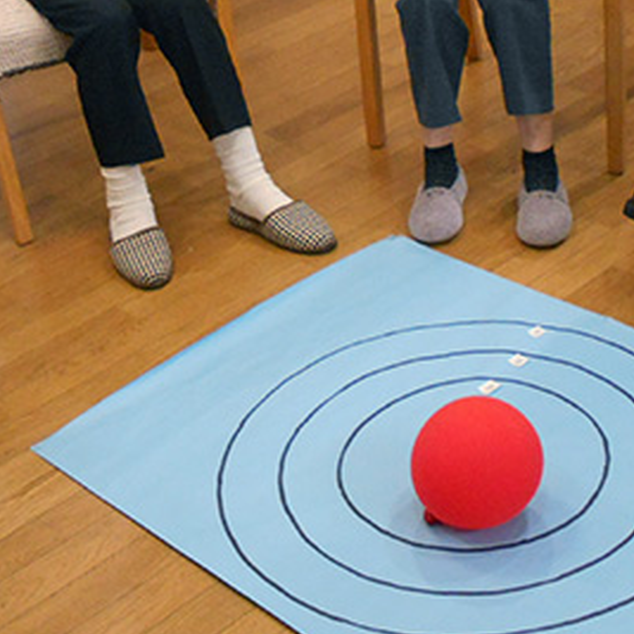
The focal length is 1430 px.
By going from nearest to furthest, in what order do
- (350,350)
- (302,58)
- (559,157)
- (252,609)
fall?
(252,609) → (350,350) → (559,157) → (302,58)

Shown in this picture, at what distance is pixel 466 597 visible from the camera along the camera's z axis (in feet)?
6.20

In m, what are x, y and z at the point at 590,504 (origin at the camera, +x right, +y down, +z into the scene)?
(0.37, 0.25, 2.00)

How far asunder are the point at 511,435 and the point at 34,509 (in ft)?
2.44

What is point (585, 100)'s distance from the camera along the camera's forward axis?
305 centimetres

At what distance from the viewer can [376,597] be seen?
1916mm

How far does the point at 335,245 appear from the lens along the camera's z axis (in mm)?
2681

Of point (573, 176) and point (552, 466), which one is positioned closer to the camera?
point (552, 466)

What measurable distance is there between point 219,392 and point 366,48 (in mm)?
887

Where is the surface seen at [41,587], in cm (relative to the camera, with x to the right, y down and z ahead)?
(-38, 37, 202)

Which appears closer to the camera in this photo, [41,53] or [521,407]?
[521,407]

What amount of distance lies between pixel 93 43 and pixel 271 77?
86 cm

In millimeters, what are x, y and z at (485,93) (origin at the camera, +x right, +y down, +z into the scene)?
(374, -495, 3158)

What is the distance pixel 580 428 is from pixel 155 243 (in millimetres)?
926

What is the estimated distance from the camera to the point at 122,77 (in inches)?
103

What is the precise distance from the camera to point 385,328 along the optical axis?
7.93 feet

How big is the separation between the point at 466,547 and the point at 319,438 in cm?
33

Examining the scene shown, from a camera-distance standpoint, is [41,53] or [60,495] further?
[41,53]

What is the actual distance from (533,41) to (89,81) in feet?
2.68

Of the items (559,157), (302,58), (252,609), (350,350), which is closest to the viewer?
(252,609)

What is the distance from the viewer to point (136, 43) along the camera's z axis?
2662 mm

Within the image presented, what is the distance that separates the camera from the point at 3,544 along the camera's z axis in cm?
211

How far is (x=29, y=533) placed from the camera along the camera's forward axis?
6.96 feet
